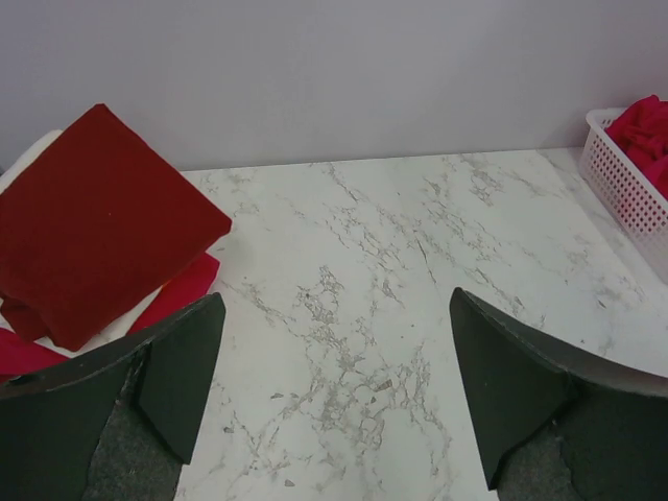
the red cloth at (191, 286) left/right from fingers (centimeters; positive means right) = -18.2
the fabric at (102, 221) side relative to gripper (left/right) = left
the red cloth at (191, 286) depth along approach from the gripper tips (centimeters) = 20.9
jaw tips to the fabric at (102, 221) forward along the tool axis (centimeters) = 20.3
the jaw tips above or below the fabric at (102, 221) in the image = below
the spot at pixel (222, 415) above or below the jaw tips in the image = below
